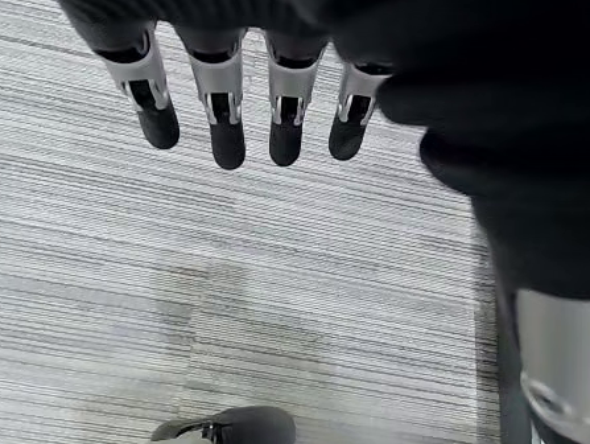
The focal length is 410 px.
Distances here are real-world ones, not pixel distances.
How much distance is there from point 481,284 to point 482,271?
2.0 cm

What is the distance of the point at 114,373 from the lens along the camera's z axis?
1.709 feet

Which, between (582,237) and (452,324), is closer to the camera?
(582,237)

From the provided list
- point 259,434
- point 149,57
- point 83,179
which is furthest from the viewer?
point 83,179

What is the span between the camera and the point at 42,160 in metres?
0.583

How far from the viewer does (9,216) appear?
0.556 meters

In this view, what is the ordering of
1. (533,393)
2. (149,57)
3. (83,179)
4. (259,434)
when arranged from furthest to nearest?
(83,179) → (259,434) → (149,57) → (533,393)

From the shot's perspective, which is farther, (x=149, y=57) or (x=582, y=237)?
(x=149, y=57)

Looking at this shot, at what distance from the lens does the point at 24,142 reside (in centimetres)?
58.6

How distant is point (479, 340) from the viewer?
59.0 cm

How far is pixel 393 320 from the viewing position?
1.913ft

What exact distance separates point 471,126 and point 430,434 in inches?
22.99

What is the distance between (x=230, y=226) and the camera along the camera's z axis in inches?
23.36

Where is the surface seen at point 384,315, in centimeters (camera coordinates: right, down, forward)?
(12.6, 13.2, 58.3)

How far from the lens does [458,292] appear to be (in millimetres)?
606

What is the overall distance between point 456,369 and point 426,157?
0.578m

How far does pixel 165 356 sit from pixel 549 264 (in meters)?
0.535

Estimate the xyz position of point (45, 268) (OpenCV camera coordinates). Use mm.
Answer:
(-333, 63, 544)

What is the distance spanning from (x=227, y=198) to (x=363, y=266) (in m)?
0.222

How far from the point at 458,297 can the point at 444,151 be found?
0.584 meters

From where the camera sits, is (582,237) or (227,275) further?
(227,275)

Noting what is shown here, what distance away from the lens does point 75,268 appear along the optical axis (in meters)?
0.549

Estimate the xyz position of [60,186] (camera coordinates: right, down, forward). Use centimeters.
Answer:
(-33.1, -4.9, 57.6)
